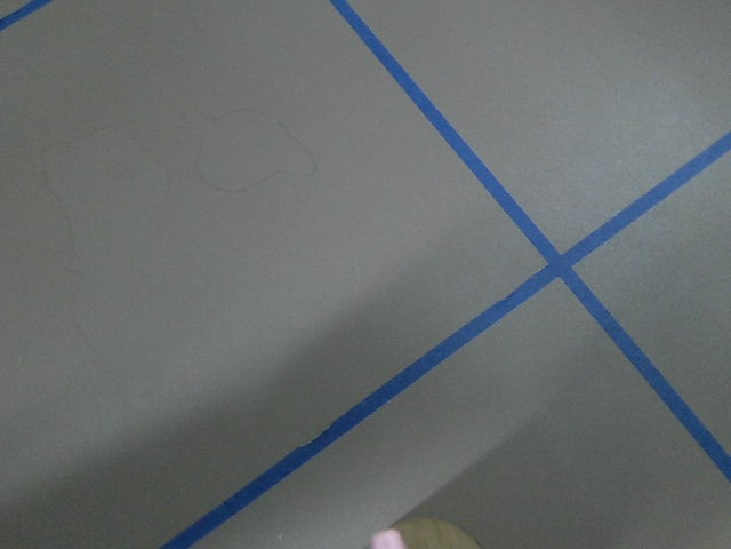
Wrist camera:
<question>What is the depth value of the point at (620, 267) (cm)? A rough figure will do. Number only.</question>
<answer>35</answer>
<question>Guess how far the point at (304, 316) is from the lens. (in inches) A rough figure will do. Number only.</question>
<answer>14</answer>
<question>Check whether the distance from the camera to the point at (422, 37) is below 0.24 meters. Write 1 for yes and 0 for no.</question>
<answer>0</answer>
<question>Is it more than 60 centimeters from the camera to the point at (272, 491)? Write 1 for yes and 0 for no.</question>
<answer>0</answer>
